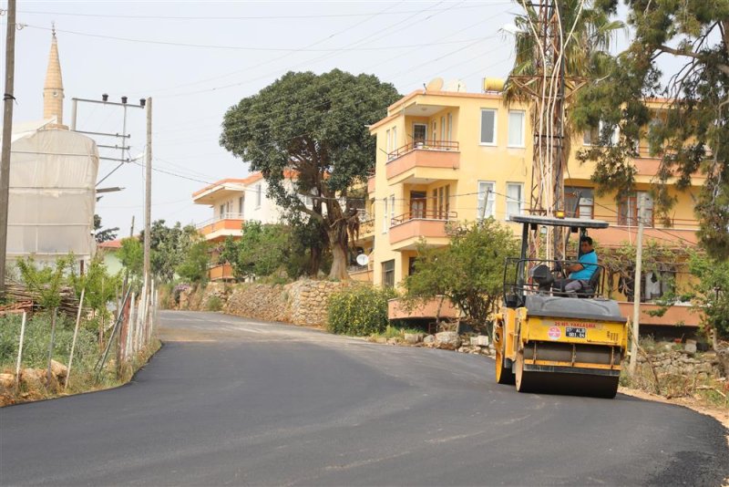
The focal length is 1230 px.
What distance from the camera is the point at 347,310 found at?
186 feet

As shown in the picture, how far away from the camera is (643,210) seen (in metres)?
38.2

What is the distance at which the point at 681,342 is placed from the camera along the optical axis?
54219 mm

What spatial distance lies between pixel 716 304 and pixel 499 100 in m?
14.1

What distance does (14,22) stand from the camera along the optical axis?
31484mm

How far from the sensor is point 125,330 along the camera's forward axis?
2638 cm

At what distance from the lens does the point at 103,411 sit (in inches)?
674

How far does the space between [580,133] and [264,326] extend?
31.9 metres

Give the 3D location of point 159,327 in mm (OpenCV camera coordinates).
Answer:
(-8449, 3466, 50438)

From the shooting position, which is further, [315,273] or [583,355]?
[315,273]

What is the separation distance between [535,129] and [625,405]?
761 inches

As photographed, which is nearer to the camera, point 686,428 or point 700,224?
point 686,428

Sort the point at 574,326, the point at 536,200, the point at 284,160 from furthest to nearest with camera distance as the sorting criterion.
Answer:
the point at 284,160 > the point at 536,200 > the point at 574,326

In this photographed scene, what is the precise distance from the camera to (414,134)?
198ft

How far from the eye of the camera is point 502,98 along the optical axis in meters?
51.2

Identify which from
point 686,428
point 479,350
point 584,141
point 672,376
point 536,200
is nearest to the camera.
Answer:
point 686,428

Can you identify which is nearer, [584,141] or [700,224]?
[700,224]

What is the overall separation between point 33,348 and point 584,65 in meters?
27.0

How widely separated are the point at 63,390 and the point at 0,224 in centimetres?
1115

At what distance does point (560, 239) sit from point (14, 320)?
659 inches

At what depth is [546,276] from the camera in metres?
21.5

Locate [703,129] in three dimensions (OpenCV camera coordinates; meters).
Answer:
(8.12, -2.74, 29.34)

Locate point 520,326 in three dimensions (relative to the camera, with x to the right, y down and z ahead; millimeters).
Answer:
(2674, 1426, 20984)
